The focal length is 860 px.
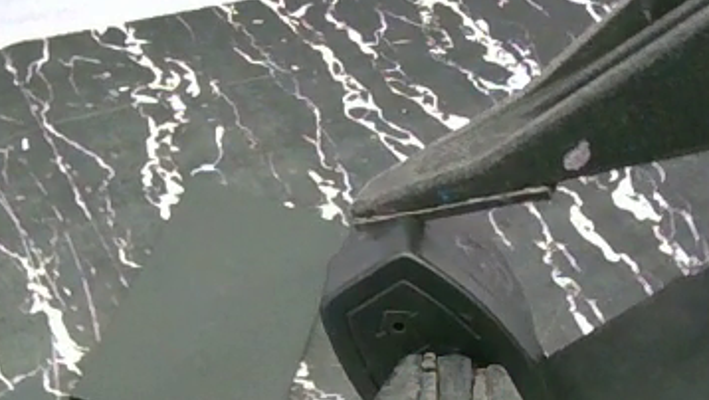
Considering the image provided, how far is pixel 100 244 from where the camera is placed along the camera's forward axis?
52.1 cm

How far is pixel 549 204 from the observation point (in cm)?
60.7

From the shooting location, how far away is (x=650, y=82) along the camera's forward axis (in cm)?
12.7

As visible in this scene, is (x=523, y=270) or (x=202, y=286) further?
(x=523, y=270)

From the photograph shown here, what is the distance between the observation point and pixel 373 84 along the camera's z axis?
656 mm

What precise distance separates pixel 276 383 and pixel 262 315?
0.043m

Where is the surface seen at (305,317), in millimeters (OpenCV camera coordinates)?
(-25, 67, 485)

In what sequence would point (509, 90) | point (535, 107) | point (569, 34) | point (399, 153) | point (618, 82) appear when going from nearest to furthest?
point (618, 82), point (535, 107), point (399, 153), point (509, 90), point (569, 34)

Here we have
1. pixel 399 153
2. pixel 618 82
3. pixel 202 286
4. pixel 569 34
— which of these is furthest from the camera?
pixel 569 34

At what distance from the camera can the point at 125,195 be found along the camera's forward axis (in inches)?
21.58

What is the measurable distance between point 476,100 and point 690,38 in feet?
1.802

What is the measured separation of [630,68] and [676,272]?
49.9 cm

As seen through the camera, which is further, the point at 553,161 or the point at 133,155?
the point at 133,155

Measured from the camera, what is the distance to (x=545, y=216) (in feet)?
1.961

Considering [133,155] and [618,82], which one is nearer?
[618,82]

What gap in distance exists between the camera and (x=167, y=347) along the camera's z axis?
458 millimetres

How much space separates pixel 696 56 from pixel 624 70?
1.1 cm

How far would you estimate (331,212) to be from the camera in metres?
0.566

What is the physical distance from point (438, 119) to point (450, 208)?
1.638 ft

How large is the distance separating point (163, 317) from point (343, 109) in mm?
227

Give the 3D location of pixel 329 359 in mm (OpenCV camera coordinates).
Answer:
(-13, 92, 495)

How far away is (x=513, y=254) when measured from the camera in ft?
1.871

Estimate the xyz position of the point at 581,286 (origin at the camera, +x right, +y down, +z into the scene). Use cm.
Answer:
(15.4, 5.8, 56.2)
